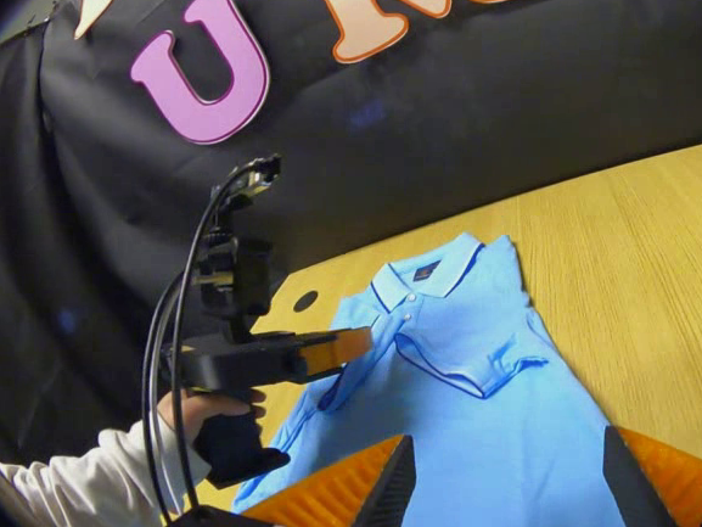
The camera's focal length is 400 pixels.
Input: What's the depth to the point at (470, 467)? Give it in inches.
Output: Somewhere near 9.0 inches.
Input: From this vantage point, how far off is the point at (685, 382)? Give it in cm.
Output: Its depth is about 17.1 centimeters.
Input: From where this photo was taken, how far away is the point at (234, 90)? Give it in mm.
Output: Roughly 586 millimeters from the viewpoint.
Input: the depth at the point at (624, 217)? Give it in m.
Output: Somewhere near 0.353 meters.
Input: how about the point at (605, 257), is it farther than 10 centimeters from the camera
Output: yes
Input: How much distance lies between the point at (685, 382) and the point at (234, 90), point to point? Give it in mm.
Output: 727 millimeters
